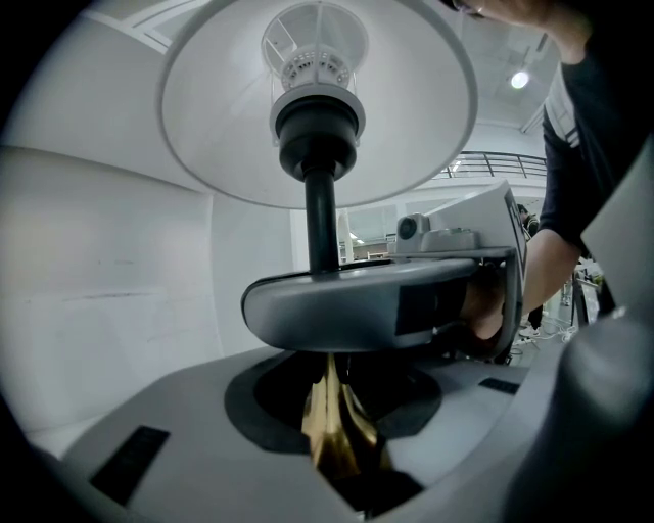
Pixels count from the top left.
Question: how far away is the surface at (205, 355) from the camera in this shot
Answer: 265 millimetres.

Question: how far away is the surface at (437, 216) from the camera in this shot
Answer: 94 millimetres.

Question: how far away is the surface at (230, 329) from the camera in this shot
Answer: 292 millimetres.

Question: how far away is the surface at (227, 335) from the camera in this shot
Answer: 296 millimetres.

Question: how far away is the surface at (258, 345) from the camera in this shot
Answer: 267 millimetres.

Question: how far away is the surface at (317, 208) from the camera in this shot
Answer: 76 millimetres.

